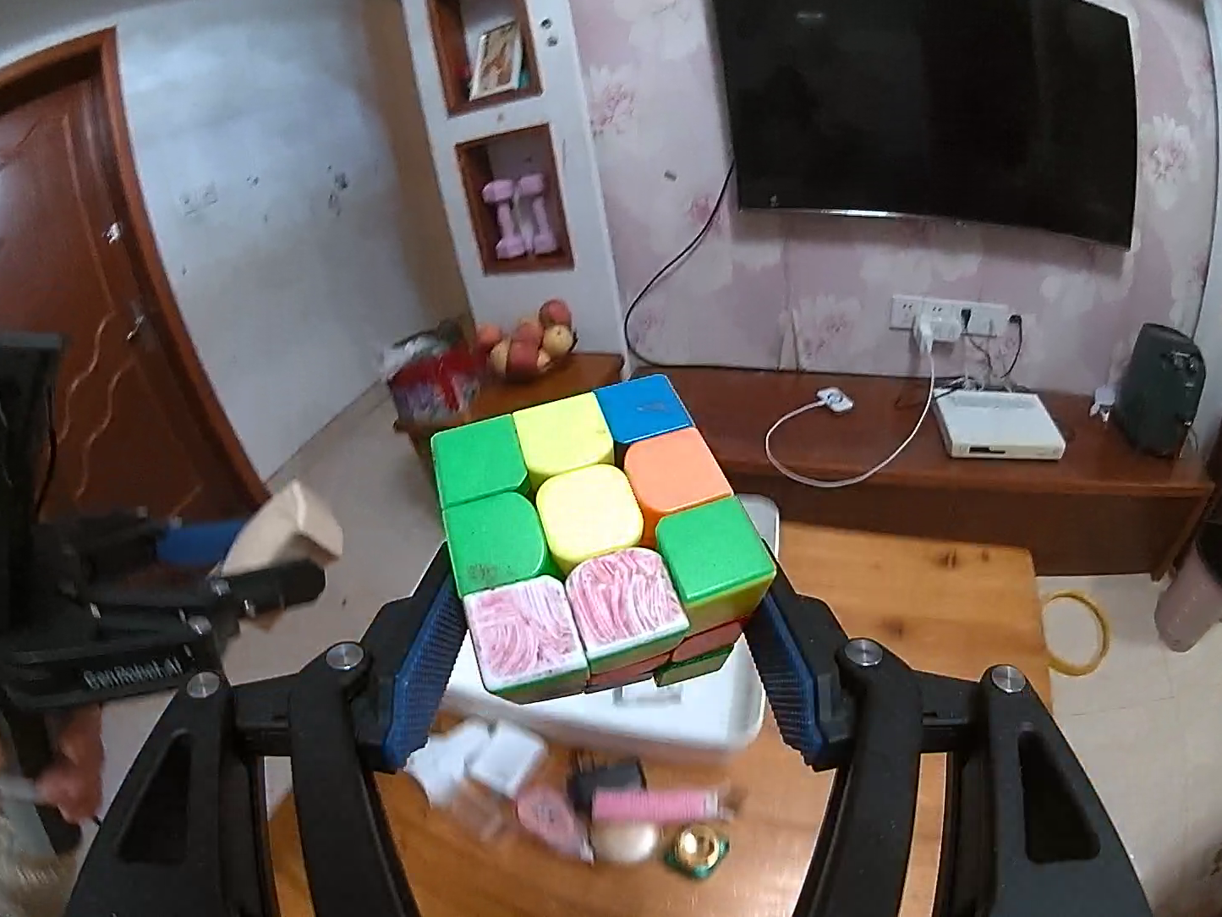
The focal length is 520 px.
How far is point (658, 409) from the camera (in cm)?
10.9
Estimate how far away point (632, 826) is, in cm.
29.5
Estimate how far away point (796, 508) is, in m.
1.117
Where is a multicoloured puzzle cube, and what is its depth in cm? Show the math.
Pixel: (605, 551)
Edge pixels: (456, 585), (742, 507)
Size in pixels = √((742 − 456)² + (585 − 507)²) = 296 px
Physical size ≈ 5.3 cm
Distance = focal length × physical size / size in pixels = 520 × 5.3 / 296 = 9.3 cm
